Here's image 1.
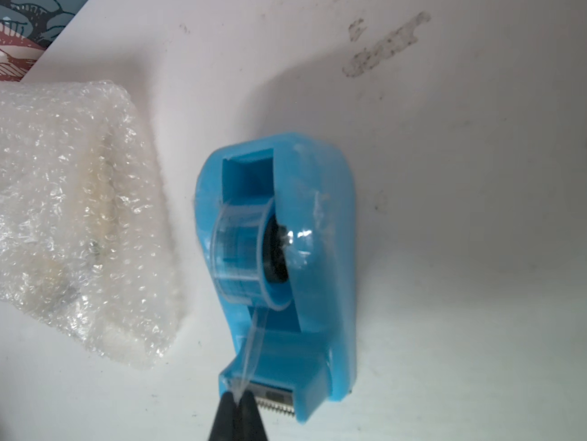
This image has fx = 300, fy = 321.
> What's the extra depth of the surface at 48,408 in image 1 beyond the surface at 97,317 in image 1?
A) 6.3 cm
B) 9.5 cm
A) 6.3 cm
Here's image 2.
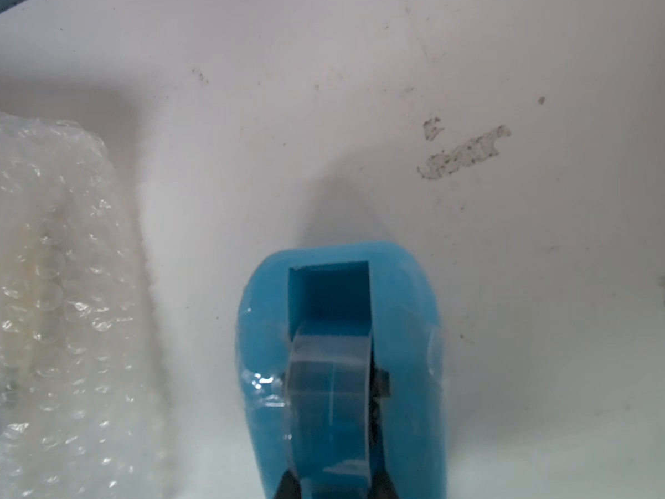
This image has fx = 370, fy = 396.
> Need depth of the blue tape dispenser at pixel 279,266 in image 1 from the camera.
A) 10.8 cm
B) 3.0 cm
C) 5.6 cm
A) 10.8 cm
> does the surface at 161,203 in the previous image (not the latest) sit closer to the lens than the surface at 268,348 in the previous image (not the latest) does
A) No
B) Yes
A) No
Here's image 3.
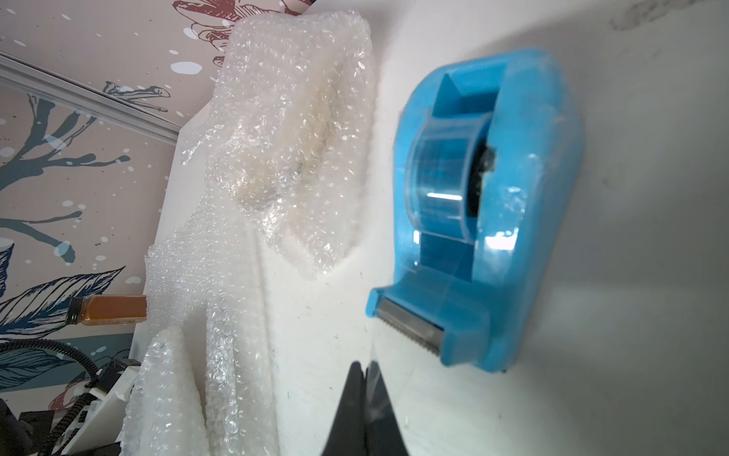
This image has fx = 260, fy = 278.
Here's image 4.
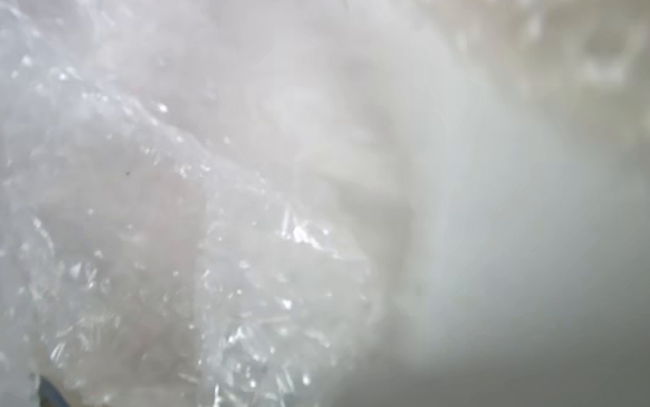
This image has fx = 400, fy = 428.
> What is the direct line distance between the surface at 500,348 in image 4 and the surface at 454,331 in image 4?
0.8 cm
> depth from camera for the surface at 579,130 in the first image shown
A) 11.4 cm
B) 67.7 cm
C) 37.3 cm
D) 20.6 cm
A) 11.4 cm
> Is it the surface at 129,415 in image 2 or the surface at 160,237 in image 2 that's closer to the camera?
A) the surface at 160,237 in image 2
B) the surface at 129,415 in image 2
B) the surface at 129,415 in image 2
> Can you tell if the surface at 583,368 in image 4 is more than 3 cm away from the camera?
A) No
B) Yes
B) Yes
